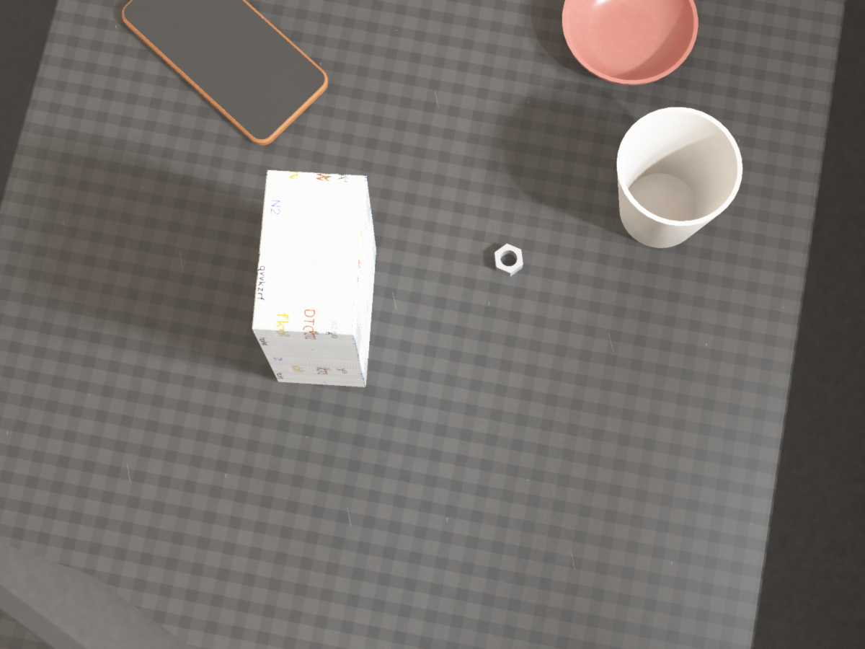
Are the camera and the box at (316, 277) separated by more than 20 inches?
yes
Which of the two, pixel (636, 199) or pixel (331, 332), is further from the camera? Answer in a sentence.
Between pixel (636, 199) and pixel (331, 332), the one lying at greater depth is pixel (636, 199).
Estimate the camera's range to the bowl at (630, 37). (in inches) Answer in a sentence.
From where the picture was taken, the bowl at (630, 37) is about 45.0 inches away.
